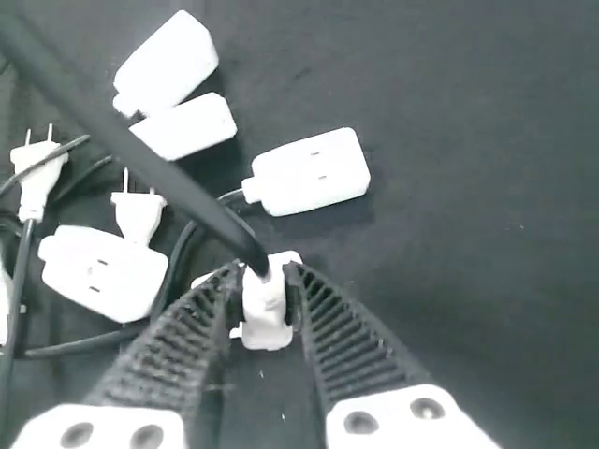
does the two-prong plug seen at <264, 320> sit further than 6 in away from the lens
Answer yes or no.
no
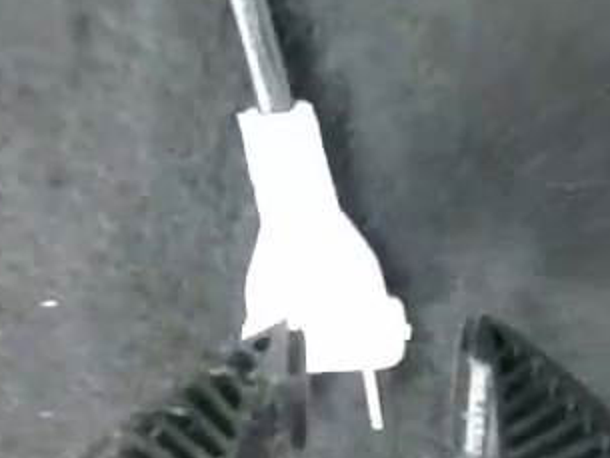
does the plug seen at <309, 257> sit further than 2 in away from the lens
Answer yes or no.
yes
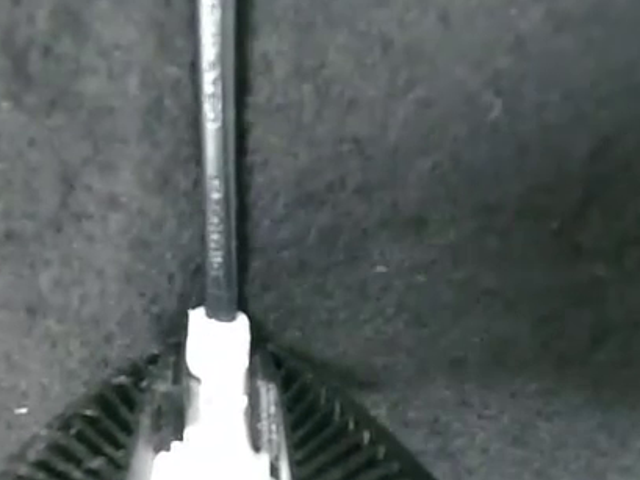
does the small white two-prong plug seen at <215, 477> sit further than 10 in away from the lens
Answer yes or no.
no
